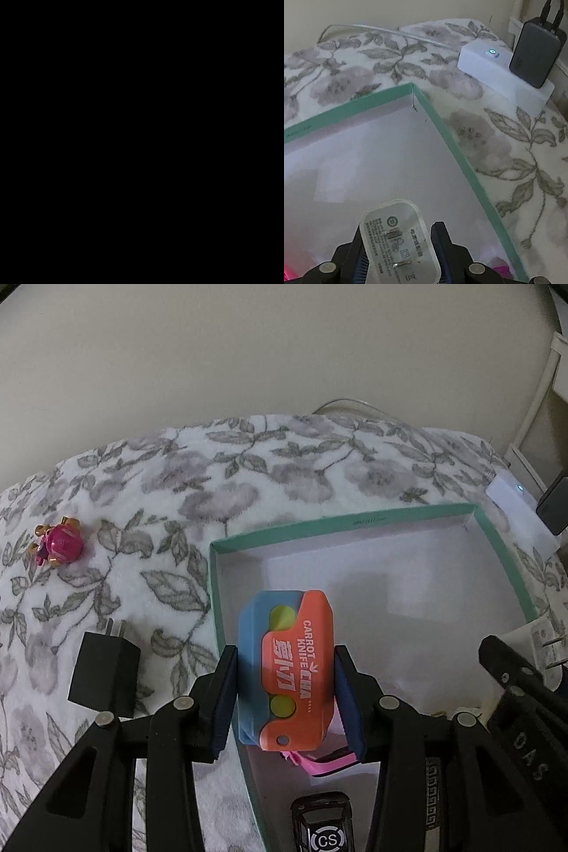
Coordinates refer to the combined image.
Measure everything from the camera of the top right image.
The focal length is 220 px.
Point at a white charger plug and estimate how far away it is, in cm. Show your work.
Location: (399, 249)
Edge pixels: (368, 260), (430, 240)
Size in the image = √((430 − 368)² + (260 − 240)²) = 65 px
Physical size ≈ 2.7 cm
Distance = focal length × physical size ÷ size in the image = 220 × 2.7 ÷ 65 = 9.1 cm
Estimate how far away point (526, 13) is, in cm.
31.8
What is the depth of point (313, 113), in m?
0.228
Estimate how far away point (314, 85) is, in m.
0.249
